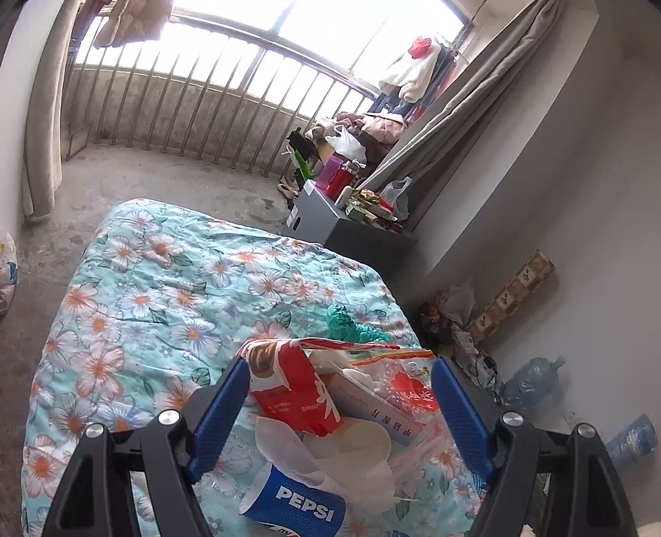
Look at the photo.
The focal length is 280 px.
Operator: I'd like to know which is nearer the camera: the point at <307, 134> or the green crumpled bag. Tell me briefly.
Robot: The green crumpled bag.
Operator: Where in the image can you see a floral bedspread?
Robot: <153, 293>
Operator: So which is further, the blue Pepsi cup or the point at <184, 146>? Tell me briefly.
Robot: The point at <184, 146> sits farther back.
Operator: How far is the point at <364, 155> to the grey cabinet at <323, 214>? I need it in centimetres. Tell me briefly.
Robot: About 66.2 centimetres apart.
